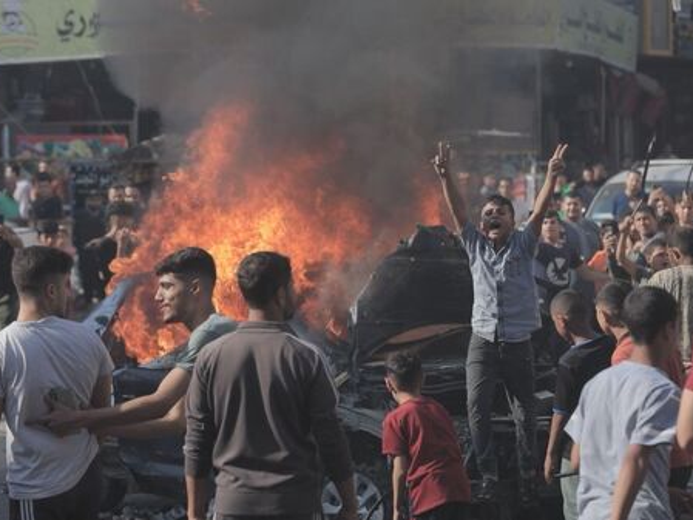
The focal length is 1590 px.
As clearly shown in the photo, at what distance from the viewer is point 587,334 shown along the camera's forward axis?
764 cm

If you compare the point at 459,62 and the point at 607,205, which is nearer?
the point at 459,62

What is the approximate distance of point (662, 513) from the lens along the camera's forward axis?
5.35 metres

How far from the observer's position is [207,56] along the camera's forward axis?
42.2ft

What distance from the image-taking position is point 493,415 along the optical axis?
8.59m

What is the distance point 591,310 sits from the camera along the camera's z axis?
914 centimetres

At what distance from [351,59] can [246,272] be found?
24.8ft

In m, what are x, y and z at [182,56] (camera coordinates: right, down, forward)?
(-1.33, -1.66, 12.95)

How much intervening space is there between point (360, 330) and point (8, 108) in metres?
19.3

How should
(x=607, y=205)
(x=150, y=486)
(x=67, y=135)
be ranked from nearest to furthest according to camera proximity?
(x=150, y=486), (x=607, y=205), (x=67, y=135)

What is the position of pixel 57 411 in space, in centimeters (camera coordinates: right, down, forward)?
(-100, 53, 552)

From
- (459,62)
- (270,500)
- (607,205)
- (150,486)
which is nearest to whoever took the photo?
(270,500)

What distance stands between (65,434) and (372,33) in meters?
7.65

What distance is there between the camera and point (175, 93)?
12882 mm

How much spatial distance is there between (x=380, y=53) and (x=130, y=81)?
226 centimetres

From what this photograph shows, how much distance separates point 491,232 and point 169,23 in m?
5.32

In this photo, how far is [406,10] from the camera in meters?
13.0

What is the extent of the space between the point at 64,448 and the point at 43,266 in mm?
647

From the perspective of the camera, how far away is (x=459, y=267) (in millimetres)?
9374

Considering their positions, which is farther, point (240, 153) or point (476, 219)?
point (476, 219)

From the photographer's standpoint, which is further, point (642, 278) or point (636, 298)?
point (642, 278)

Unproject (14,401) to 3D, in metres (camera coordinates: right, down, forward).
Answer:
(-1.16, 0.50, 5.55)

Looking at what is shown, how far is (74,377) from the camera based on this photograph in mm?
5584
